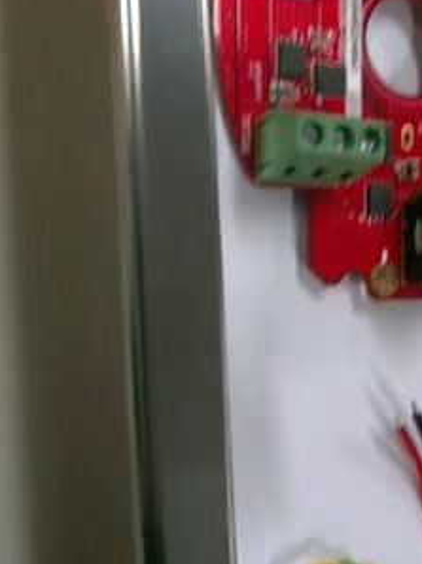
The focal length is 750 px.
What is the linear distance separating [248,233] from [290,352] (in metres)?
0.022

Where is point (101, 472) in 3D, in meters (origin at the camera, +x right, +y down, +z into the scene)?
(-0.016, 0.027, 0.109)

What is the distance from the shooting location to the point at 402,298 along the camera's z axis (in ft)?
0.444

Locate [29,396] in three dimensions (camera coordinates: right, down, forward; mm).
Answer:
(-24, 16, 104)

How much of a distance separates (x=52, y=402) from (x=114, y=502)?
0.70 inches

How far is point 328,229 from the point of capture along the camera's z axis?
4.99 inches

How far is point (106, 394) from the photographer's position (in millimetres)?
109

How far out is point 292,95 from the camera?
0.124 metres

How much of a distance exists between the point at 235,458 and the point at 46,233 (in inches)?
1.84

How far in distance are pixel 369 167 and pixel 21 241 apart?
2.16 inches

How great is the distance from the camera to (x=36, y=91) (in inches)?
4.11

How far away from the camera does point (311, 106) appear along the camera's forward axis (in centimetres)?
12.6

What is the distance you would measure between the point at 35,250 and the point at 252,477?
51 mm

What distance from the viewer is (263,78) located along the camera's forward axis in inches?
4.80

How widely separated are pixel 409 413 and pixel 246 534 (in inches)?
1.62

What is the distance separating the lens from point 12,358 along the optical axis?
0.102m

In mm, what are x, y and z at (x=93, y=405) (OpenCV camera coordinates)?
(-17, 18, 108)

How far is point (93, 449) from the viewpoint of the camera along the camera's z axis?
0.355 feet
